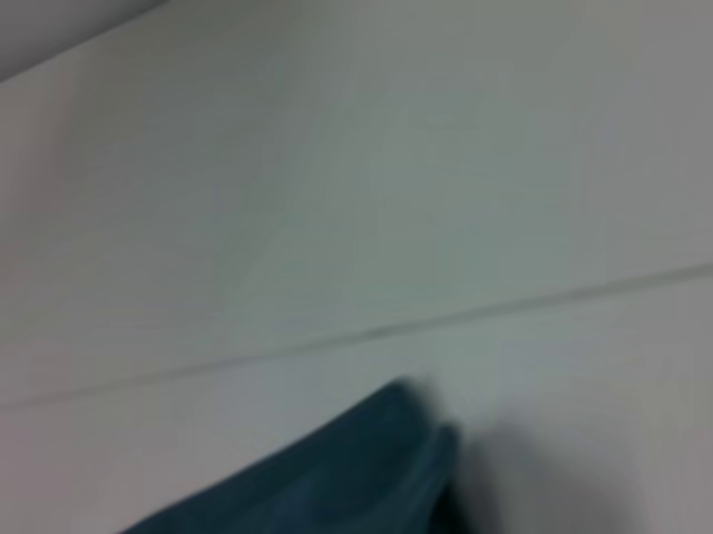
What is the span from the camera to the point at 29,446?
485 mm

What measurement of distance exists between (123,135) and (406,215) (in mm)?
418

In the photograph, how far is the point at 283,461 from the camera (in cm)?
36.4

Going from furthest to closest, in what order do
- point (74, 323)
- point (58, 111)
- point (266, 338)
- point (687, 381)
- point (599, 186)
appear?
point (58, 111) > point (74, 323) > point (266, 338) > point (599, 186) > point (687, 381)

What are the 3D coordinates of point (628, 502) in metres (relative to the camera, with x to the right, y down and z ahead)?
(0.108, 0.095, 0.277)

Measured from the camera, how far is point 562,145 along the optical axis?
0.416 metres

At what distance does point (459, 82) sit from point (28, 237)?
45.9 cm

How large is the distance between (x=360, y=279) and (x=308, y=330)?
4.6 cm

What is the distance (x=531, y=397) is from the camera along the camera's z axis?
324 mm

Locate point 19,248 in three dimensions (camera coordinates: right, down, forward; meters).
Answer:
(-0.343, -0.021, 0.680)

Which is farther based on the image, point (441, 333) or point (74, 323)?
point (74, 323)

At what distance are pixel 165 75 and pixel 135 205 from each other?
0.221 m

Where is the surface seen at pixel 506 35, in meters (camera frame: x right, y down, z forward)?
(0.108, -0.178, 0.514)

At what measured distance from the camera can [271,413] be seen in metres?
0.396

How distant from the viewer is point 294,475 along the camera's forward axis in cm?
35.5

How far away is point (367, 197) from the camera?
47.4 centimetres

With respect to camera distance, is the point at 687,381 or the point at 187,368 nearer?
the point at 687,381

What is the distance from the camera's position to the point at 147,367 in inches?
18.67

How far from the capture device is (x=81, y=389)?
19.48 inches

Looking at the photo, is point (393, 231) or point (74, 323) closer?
point (393, 231)

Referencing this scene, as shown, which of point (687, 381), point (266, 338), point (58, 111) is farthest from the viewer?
point (58, 111)

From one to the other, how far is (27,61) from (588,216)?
94.9 cm

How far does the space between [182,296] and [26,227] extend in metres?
0.295
